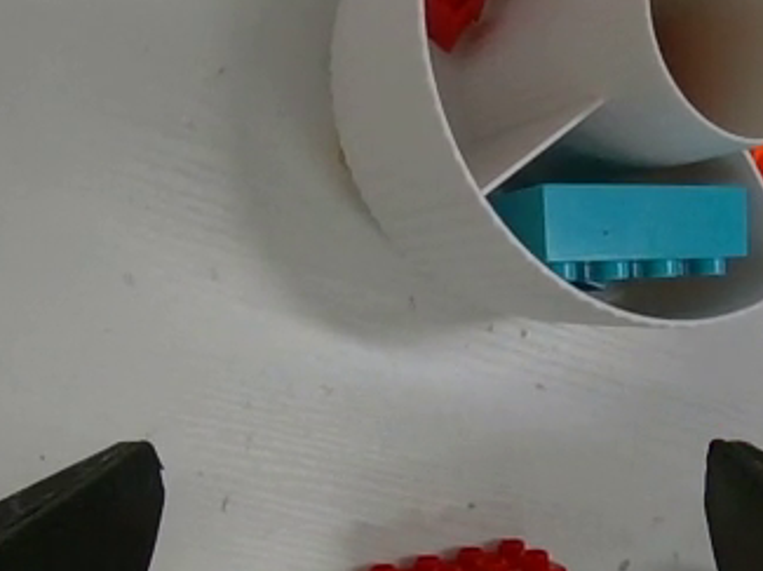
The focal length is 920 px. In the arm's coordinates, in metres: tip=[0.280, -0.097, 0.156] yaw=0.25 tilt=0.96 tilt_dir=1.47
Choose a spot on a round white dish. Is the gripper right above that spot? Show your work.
Round white dish: at (386, 137)
Going straight down, the gripper lands at: (232, 412)
Error right in the picture ≈ 0.025 m
Error up in the picture ≈ 0.073 m
Picture right, in the arm's axes = (cos(yaw), sin(yaw)) = (cos(0.25), sin(0.25)) = (0.969, 0.247)
Picture up, in the arm's axes = (-sin(yaw), cos(yaw)) = (-0.247, 0.969)
Move = error right * picture right + error up * picture up = 0.025 * (0.969, 0.247) + 0.073 * (-0.247, 0.969) = (0.006, 0.077) m
Goal = tip + move = (0.280, -0.097) + (0.006, 0.077) = (0.286, -0.020) m
Distance to move = sqrt(0.006^2 + 0.077^2) = 0.077 m
Lined up (within 0.02 m)? 0.077 >= 0.02, so no
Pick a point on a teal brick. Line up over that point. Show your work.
Teal brick: at (620, 226)
Going straight down, the gripper lands at: (232, 412)
Error right in the picture ≈ 0.078 m
Error up in the picture ≈ 0.049 m
Picture right, in the arm's axes = (cos(yaw), sin(yaw)) = (cos(0.25), sin(0.25)) = (0.969, 0.247)
Picture up, in the arm's axes = (-sin(yaw), cos(yaw)) = (-0.247, 0.969)
Move = error right * picture right + error up * picture up = 0.078 * (0.969, 0.247) + 0.049 * (-0.247, 0.969) = (0.063, 0.067) m
Goal = tip + move = (0.280, -0.097) + (0.063, 0.067) = (0.343, -0.030) m
Distance to move = sqrt(0.063^2 + 0.067^2) = 0.092 m
Lined up before moving (within 0.02 m)? 0.092 >= 0.02, so no
